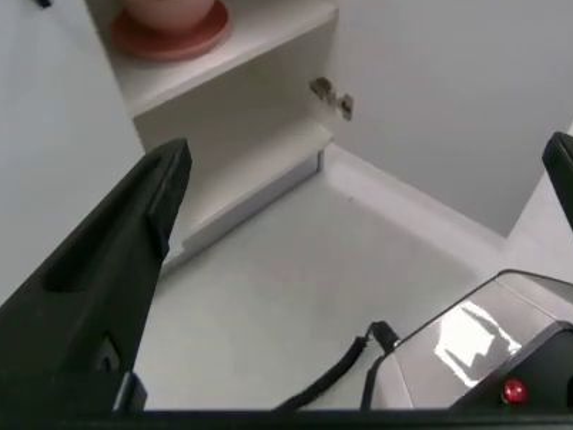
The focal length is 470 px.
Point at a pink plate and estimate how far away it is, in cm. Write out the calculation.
Position in the image: (154, 46)
Edges: (114, 40), (228, 26)
Span in pixels = sqrt((228 - 114)**2 + (40 - 26)**2) = 115 px
True span ~ 15.9 cm
Distance = focal length * true span / span in pixels = 470 * 15.9 / 115 = 65.0 cm
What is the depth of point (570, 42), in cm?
56.0
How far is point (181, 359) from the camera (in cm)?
78.6
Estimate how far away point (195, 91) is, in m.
1.00
